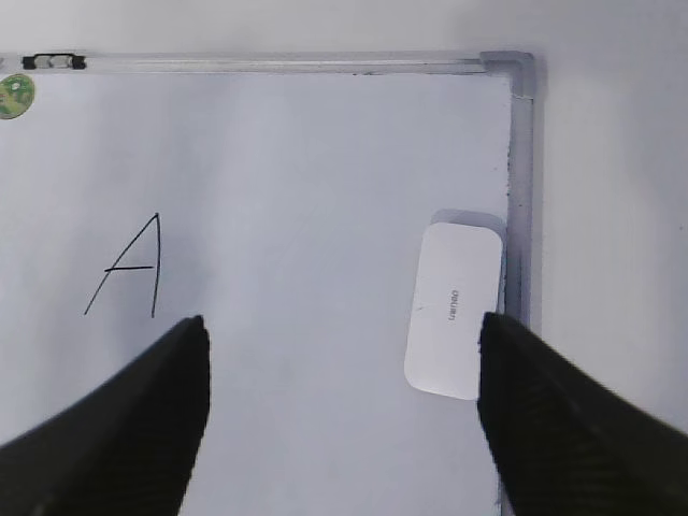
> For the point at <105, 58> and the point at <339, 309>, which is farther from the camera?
The point at <105, 58>.
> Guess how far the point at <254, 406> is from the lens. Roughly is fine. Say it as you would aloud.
Four hundred forty-three millimetres.
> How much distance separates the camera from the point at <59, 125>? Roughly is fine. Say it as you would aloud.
Five hundred sixty millimetres.
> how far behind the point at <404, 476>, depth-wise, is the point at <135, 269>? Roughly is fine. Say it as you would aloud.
Ninety-two millimetres.
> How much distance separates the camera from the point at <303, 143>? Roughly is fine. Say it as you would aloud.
Five hundred millimetres.
